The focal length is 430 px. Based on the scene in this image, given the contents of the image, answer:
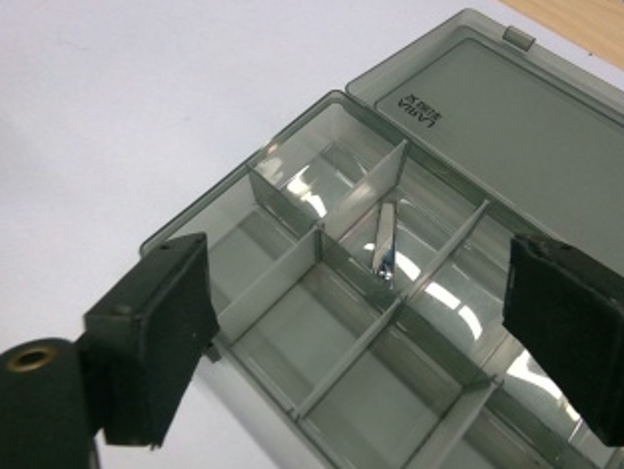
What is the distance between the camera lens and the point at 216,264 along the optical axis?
0.761 ft

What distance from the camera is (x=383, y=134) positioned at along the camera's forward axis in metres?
0.227

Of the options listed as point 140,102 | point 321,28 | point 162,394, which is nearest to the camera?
point 162,394

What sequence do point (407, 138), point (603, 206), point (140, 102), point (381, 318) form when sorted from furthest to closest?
point (140, 102) > point (603, 206) > point (407, 138) > point (381, 318)

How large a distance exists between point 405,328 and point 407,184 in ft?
0.283

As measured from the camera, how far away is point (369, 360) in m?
0.208

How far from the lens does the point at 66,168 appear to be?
261 millimetres

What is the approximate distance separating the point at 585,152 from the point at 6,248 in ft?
1.087

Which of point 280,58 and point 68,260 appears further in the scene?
point 280,58

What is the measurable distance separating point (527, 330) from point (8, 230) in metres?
0.264

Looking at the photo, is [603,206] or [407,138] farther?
[603,206]

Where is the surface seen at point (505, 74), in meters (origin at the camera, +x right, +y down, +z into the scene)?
(0.125, -0.103, 0.274)

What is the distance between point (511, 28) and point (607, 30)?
95mm

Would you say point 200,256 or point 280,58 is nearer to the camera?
point 200,256

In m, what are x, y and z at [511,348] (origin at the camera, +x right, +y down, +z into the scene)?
(0.097, 0.055, 0.207)

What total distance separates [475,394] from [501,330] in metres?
0.047

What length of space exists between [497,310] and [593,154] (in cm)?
11.4

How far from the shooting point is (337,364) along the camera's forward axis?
19.7 centimetres

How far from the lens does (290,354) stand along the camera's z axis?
8.28 inches

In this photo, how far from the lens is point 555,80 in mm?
271

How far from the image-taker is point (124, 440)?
7.0 cm

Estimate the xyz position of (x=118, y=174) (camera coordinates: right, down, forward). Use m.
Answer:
(-0.114, -0.035, 0.258)

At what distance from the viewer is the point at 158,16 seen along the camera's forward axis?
314 millimetres
